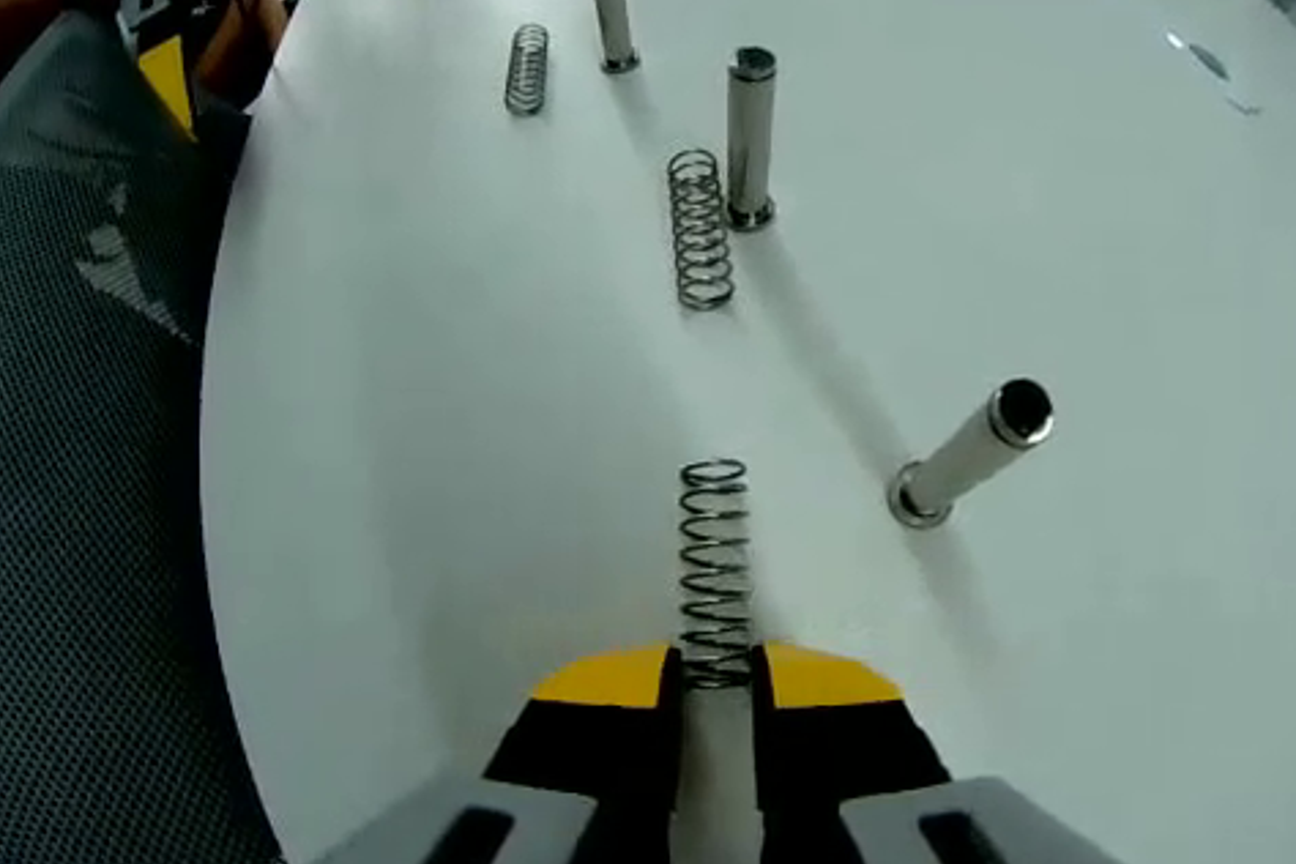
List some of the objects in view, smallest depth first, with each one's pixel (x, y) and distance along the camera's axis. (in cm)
1. metal cylindrical rod: [1018, 416]; 8.2 cm
2. metal cylindrical rod: [753, 72]; 12.0 cm

